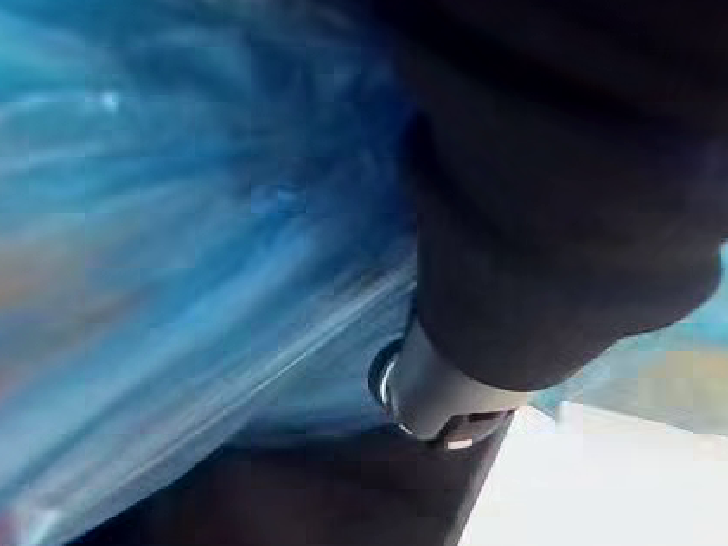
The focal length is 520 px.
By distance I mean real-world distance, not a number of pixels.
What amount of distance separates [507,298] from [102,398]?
3.01 inches

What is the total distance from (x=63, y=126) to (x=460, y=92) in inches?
2.34

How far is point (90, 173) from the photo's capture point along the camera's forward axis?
0.290ft

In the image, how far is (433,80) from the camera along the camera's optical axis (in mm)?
68

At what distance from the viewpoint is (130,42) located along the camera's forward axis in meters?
0.086

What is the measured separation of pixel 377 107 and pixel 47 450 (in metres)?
0.087

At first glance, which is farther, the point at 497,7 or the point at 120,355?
the point at 120,355

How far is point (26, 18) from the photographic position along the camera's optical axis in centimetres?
8.1

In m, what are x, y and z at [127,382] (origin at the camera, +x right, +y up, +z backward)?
(-0.043, -0.021, -0.102)

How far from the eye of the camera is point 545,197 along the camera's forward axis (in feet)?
0.227

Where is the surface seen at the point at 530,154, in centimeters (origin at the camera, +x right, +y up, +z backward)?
(2.2, 1.6, -6.9)

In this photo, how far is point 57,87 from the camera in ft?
0.277

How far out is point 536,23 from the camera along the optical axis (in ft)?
0.227

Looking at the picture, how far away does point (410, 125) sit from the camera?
0.087 m

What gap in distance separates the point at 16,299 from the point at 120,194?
0.026 m

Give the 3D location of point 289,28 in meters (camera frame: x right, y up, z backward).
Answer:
(-0.011, 0.038, -0.088)

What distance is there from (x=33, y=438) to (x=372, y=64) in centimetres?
8.9

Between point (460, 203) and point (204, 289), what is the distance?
51mm

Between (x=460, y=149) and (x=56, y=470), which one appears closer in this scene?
(x=460, y=149)

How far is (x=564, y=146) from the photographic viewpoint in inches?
2.63

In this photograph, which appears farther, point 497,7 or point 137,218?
point 137,218
